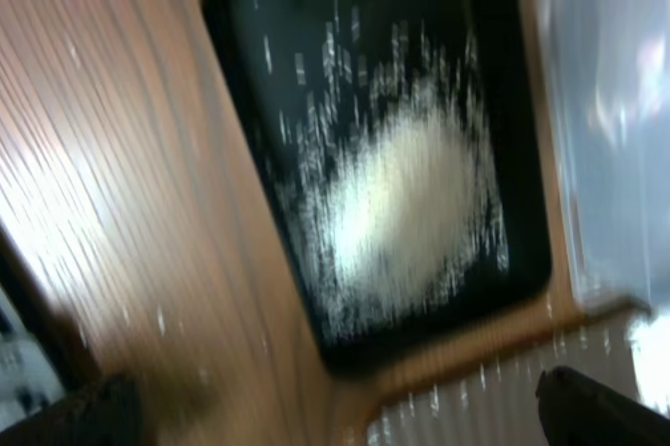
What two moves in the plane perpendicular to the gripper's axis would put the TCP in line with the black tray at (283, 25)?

3 centimetres left / 7 centimetres up

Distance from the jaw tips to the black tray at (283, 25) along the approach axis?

23 centimetres

